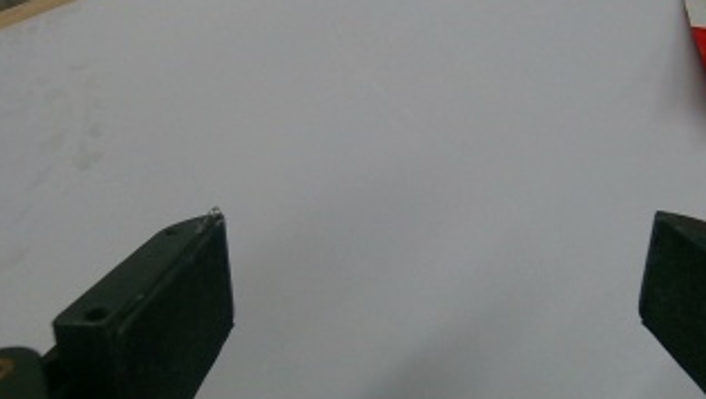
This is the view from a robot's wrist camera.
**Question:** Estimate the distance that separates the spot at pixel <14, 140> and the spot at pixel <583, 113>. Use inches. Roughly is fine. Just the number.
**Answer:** 11

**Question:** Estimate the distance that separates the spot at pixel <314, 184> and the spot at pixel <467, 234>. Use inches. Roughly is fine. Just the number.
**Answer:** 3

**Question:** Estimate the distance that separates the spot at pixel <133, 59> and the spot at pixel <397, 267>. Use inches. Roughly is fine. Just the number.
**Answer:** 9

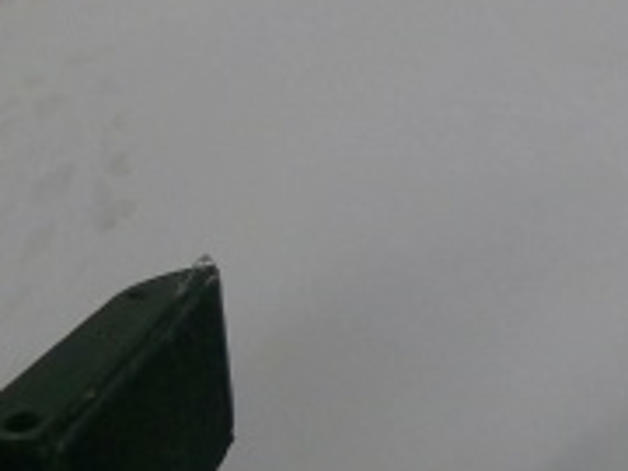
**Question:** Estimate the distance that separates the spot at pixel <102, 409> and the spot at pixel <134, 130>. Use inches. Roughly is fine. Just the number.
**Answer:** 8

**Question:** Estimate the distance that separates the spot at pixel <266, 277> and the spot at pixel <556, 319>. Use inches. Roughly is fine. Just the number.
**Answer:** 3

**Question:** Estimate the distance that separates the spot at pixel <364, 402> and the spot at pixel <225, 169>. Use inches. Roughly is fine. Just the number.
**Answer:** 4

